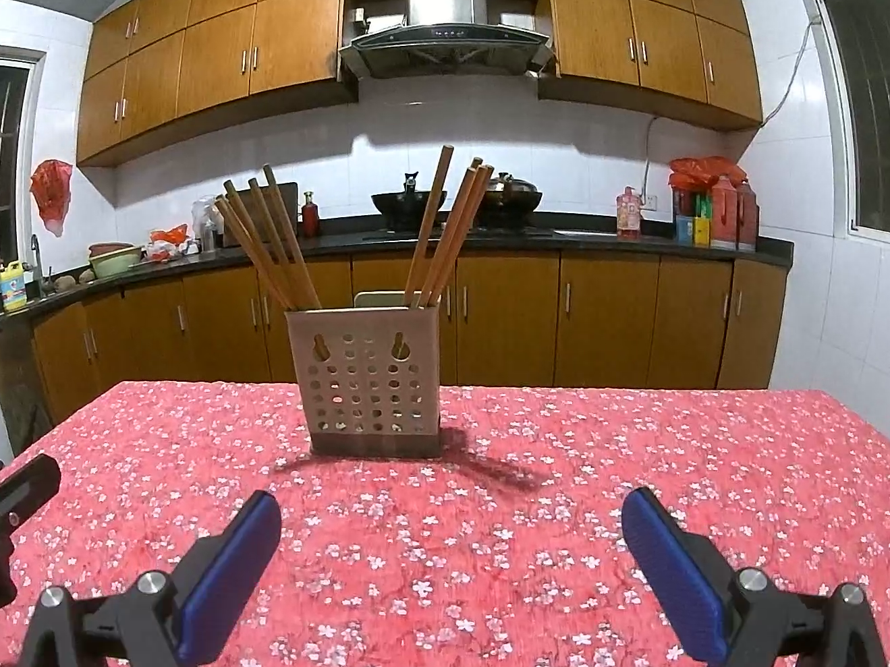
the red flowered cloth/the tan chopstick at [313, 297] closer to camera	the red flowered cloth
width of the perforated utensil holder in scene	127 millimeters
